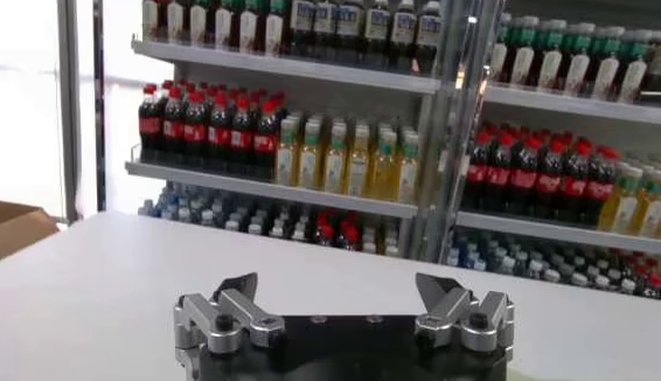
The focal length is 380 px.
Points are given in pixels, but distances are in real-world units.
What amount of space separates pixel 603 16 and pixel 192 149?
4.534ft

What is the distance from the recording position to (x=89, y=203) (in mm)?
1969

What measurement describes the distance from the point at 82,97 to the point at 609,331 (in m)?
2.134

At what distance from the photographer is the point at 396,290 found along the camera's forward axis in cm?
54.4

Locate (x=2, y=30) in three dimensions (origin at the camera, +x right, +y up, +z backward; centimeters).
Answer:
(-155.7, 75.6, -174.4)

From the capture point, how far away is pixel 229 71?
4.541ft

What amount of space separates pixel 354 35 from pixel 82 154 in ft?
5.151

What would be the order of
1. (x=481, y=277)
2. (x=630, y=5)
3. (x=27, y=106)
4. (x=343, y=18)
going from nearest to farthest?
(x=481, y=277), (x=343, y=18), (x=630, y=5), (x=27, y=106)

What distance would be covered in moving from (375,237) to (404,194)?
0.219m

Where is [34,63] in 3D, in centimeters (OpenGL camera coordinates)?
(-143.4, 61.2, -178.3)

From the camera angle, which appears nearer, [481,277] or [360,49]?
[481,277]

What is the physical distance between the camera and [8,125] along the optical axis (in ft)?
6.155

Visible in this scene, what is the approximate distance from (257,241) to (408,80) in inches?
26.40

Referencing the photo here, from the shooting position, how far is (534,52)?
107.4 cm

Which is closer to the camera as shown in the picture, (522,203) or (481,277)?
(481,277)

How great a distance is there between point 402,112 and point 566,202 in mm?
597

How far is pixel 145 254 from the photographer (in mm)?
524

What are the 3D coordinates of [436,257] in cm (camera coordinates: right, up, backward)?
(29.0, -18.4, -106.6)

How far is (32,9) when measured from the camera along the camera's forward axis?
5.618 feet

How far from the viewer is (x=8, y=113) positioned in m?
1.858

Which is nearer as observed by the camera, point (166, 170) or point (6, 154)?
point (166, 170)

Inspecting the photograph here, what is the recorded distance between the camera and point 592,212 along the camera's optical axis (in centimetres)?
114.1

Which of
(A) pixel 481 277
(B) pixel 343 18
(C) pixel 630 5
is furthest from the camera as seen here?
(C) pixel 630 5
